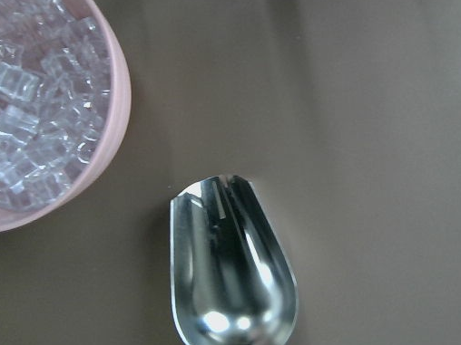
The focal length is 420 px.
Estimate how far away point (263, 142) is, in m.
0.364
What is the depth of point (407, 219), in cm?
35.2
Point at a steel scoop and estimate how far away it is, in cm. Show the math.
Pixel: (234, 292)
Edge pixels: (171, 273), (292, 273)
Apparent span = 292 - 171 = 121 px
Real span ≈ 9.6 cm
Distance from the camera = focal length × real span / apparent span = 420 × 9.6 / 121 = 33.3 cm
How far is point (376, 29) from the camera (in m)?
0.361
